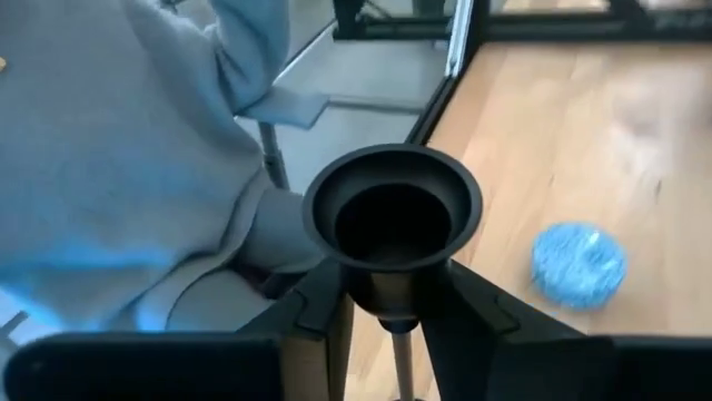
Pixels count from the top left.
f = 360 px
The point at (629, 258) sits 29.4 cm from the camera.
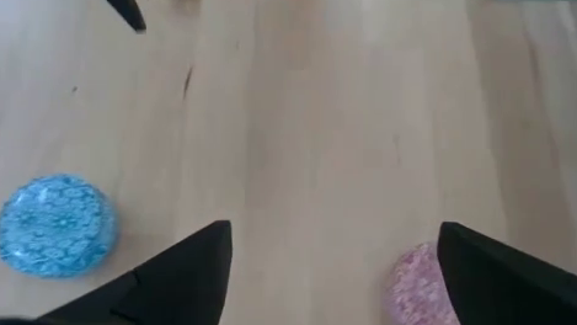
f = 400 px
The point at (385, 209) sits 28.0 cm from the camera.
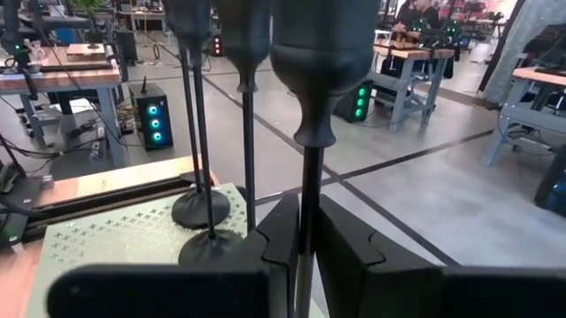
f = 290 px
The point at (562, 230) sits 180.3 cm from the camera.
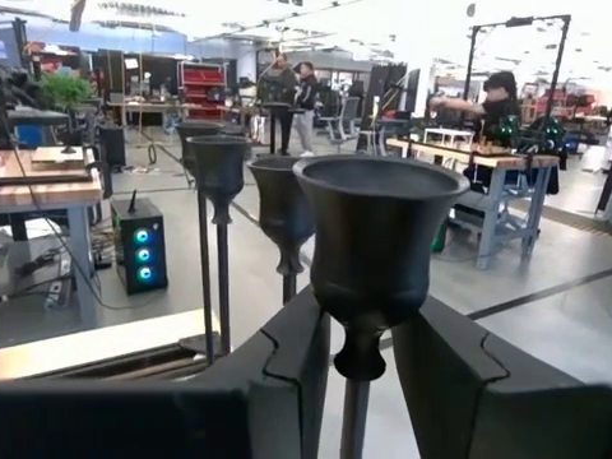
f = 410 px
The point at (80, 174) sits 173.5 cm from the camera.
